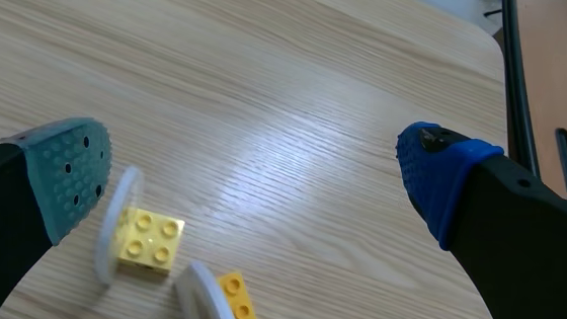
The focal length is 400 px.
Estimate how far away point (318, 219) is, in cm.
30.6
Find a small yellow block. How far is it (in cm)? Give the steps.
Location: (153, 236)
Endpoints: (140, 267), (154, 213)
Apparent span = sqrt((154 - 140)^2 + (267 - 213)^2) = 56 px
True span ≈ 3.3 cm
Depth = focal length * true span / apparent span = 400 * 3.3 / 56 = 23.6 cm
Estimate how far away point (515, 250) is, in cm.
7.8
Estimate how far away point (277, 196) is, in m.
0.305
